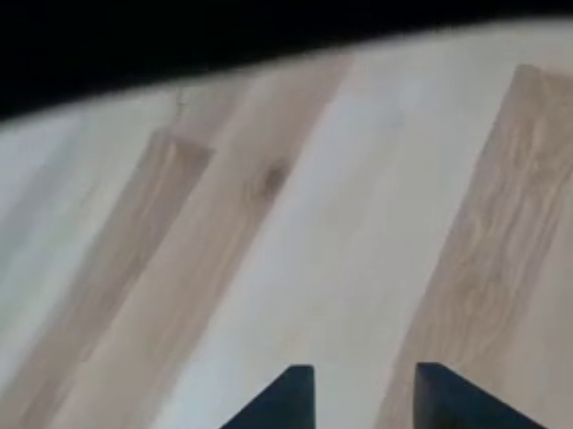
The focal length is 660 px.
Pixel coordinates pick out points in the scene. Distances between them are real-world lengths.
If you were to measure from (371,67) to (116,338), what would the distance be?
0.673ft

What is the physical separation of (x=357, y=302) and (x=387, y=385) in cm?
4.3

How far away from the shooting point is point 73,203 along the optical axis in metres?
0.356

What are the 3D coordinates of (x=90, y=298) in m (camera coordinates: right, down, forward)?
(-0.097, 0.042, 0.325)

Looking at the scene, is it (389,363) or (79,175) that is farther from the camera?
(79,175)

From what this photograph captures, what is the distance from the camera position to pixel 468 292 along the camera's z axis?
30.2 centimetres

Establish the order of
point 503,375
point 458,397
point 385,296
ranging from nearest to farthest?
point 458,397
point 503,375
point 385,296

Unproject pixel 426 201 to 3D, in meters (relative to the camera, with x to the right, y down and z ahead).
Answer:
(0.071, -0.006, 0.331)

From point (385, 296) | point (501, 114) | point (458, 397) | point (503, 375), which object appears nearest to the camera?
point (458, 397)

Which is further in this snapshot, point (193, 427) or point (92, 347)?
point (92, 347)

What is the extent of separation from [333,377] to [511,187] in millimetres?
133

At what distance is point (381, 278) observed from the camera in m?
0.311

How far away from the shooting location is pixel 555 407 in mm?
269

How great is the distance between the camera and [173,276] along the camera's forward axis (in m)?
0.326

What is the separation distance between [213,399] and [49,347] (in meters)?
0.086

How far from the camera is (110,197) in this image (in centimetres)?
35.6

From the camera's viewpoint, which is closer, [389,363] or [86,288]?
[389,363]

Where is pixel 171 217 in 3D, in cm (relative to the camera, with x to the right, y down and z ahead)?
(-5.9, 0.2, 34.4)

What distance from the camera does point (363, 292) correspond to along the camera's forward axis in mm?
309

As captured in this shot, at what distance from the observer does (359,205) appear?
33.4 cm

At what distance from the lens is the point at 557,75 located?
36.4cm

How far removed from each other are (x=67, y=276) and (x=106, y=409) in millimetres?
75

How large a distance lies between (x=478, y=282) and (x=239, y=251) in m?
0.117
